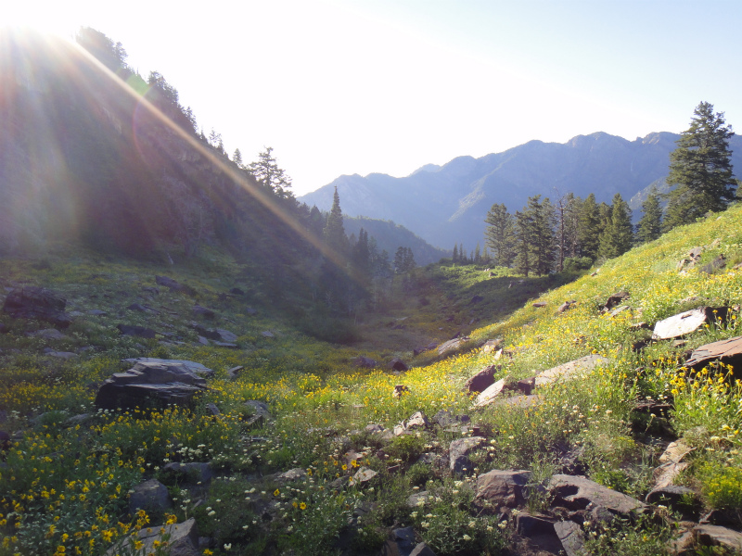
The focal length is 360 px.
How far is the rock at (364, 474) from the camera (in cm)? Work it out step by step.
Endpoints: (352, 484), (371, 469)
Actual span: about 36.7 cm
Apparent span = sqrt((371 - 352)^2 + (484 - 469)^2) = 24 px
Distance = focal length * actual span / apparent span = 360 * 36.7 / 24 = 550.5 cm
